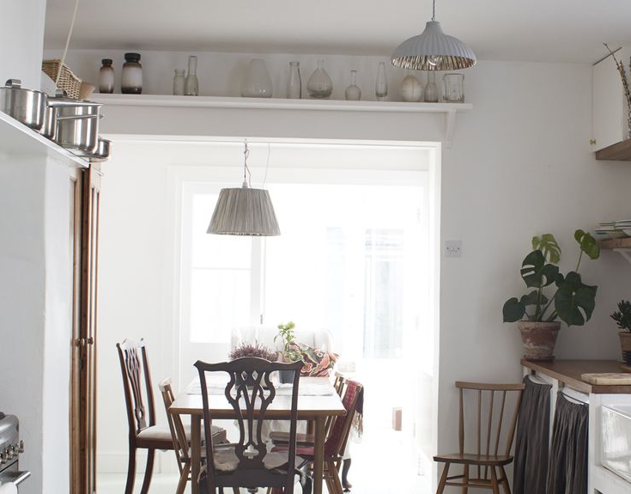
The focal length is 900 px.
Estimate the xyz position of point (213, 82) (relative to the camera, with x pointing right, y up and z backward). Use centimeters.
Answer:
(-56, 91, -514)

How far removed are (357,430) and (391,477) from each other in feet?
1.54

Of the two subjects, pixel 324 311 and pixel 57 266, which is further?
pixel 324 311

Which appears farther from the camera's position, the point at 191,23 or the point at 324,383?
the point at 324,383

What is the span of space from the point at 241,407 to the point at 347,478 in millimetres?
1395

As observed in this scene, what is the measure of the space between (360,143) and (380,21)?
34.7 inches

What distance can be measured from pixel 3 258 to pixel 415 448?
4.45 meters

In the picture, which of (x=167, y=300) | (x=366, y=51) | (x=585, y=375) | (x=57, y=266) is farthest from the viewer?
(x=167, y=300)

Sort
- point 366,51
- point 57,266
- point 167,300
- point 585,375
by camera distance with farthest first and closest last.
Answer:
point 167,300 > point 366,51 > point 585,375 > point 57,266

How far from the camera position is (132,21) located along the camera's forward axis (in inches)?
181

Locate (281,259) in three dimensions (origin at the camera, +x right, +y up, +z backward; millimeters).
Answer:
(-274, -100, -7385)

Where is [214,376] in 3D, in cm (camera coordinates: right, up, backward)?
(-67, -87, -609)

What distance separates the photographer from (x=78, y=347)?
4.25m

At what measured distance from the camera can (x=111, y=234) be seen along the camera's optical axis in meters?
6.75

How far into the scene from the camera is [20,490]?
3.02 metres

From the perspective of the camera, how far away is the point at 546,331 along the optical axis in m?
4.88

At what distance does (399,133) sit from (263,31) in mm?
955

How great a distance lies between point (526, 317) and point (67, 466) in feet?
8.97

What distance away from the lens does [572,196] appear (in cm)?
520

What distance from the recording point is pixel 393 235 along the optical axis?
7560 millimetres

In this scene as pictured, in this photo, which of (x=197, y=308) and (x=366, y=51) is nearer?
(x=366, y=51)

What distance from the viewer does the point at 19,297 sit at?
9.96ft

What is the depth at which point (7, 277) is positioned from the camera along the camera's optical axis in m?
3.05
